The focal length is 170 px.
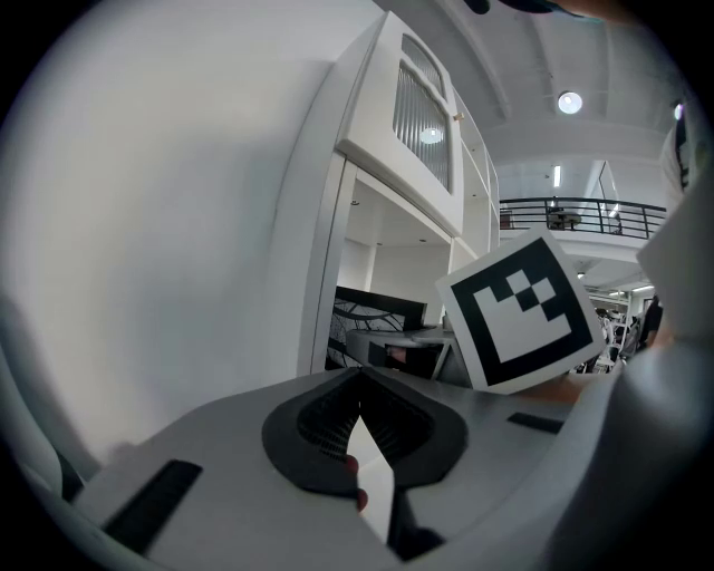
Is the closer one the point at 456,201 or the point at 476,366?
the point at 476,366

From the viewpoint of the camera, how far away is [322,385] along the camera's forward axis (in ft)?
0.264

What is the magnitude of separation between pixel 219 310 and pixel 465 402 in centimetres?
32.8

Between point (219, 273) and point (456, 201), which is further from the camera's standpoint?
point (456, 201)

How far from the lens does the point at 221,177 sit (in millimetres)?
204

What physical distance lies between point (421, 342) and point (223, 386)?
36.3 centimetres

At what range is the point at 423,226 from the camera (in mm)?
266

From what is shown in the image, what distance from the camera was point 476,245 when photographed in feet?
1.989

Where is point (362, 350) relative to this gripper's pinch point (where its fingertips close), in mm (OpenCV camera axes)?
(-5, 7, 37)

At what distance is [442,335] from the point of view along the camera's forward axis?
9.0 cm

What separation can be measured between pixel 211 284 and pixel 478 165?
104.4cm

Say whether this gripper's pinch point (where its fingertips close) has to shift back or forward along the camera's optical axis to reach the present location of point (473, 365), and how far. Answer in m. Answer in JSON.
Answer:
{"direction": "back", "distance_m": 0.044}

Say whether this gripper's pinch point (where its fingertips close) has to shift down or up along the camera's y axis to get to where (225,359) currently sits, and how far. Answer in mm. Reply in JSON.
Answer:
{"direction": "down", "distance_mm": 82}

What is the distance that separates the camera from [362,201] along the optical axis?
21.3 centimetres

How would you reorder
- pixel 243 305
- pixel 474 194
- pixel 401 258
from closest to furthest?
pixel 243 305, pixel 401 258, pixel 474 194

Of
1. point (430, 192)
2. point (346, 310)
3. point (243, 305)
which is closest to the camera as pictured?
point (346, 310)

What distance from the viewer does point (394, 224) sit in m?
0.283

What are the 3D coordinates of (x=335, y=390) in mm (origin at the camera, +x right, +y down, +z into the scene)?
(-12, 56, 79)

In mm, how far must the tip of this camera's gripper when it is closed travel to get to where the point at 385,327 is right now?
53

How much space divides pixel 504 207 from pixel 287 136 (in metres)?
5.288

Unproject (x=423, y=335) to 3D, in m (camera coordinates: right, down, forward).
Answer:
(0.042, 0.033, 0.103)

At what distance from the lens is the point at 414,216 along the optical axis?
0.235 metres

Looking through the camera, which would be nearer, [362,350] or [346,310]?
[362,350]

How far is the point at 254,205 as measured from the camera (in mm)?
249

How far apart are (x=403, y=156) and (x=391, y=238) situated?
0.645 feet

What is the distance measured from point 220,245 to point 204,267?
4.3cm

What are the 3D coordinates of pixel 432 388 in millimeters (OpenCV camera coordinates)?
(39, 55, 77)
